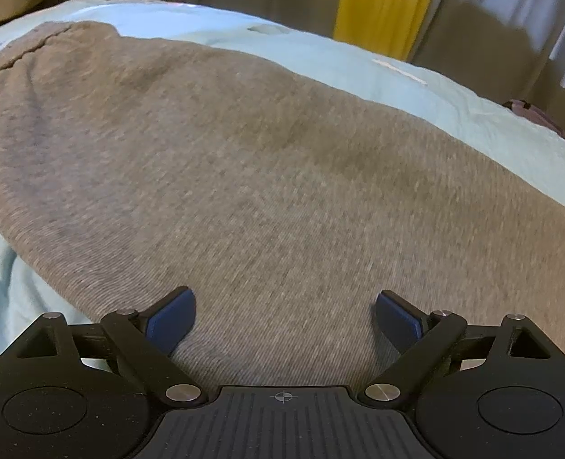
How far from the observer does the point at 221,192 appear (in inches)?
7.17

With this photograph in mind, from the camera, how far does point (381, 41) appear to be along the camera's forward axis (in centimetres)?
94.6

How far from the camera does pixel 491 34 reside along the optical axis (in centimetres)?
83.3

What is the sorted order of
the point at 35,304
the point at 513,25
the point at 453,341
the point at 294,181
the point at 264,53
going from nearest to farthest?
the point at 453,341 → the point at 35,304 → the point at 294,181 → the point at 264,53 → the point at 513,25

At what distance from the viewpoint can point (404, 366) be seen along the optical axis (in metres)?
0.072

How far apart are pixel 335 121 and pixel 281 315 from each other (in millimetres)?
142

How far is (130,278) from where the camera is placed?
0.140 meters

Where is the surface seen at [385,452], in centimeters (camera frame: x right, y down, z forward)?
(1.7, 3.8, 4.6)

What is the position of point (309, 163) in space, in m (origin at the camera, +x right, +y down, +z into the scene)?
(0.017, -0.041, 0.205)

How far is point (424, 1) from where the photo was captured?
31.89 inches

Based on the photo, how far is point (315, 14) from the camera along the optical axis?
945mm

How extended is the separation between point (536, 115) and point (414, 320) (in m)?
1.229

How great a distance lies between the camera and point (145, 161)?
7.37 inches

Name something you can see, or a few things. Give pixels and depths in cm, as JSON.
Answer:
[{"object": "bed", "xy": [439, 94], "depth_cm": 33.8}]

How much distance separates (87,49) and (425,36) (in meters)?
1.089

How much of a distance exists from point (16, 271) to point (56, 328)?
0.080 m

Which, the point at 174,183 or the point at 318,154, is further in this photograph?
the point at 318,154

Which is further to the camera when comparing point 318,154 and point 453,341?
point 318,154
